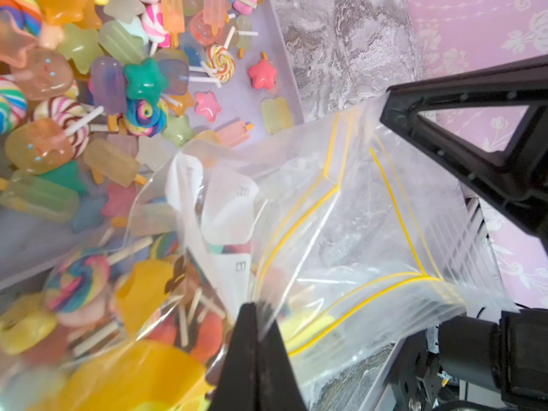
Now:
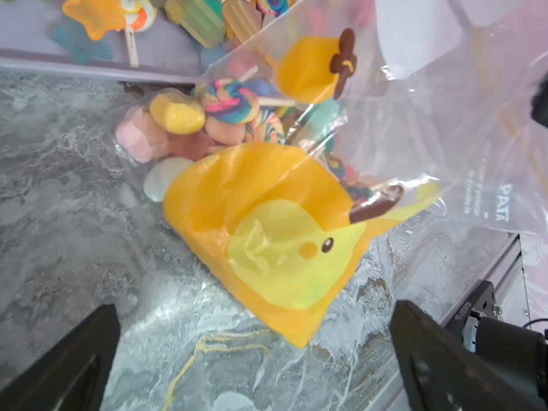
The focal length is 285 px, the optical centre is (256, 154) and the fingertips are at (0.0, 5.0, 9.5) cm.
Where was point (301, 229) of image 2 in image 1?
out of view
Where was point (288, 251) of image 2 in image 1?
out of view
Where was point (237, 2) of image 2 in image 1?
[99, 143]
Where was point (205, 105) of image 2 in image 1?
[46, 305]
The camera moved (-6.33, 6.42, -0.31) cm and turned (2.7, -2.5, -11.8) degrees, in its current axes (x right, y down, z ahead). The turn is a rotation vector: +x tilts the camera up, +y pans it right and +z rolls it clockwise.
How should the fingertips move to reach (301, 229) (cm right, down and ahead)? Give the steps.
In image 1: out of view, so can't triangulate
Depth ≈ 11.4 cm
Right of the camera ≈ 1.8 cm
Down from the camera ≈ 2.8 cm
Offset = (right, down, depth) - fingertips = (1.8, 2.8, 11.4) - (0.0, 5.0, 9.5) = (1.8, -2.2, 1.9) cm
Is that point where the fingertips would close? no
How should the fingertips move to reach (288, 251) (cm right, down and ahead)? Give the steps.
In image 1: out of view, so can't triangulate
Depth ≈ 11.8 cm
Right of the camera ≈ 1.3 cm
Down from the camera ≈ 3.7 cm
Offset = (right, down, depth) - fingertips = (1.3, 3.7, 11.8) - (0.0, 5.0, 9.5) = (1.3, -1.3, 2.3) cm
Is that point where the fingertips would close? no
